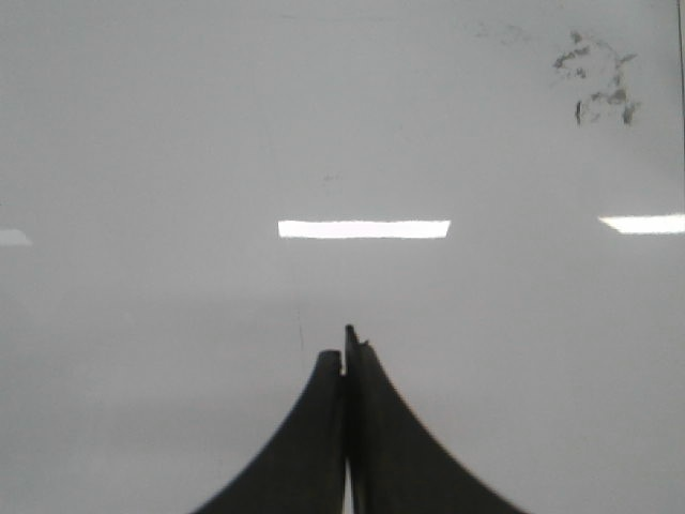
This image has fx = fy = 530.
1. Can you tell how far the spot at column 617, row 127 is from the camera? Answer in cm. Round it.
34 centimeters
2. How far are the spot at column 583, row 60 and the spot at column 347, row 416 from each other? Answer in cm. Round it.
33 centimeters
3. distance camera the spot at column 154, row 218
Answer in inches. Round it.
13 inches
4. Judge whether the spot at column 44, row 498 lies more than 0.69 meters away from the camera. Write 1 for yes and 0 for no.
0
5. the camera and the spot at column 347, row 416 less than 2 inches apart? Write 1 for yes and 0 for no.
0
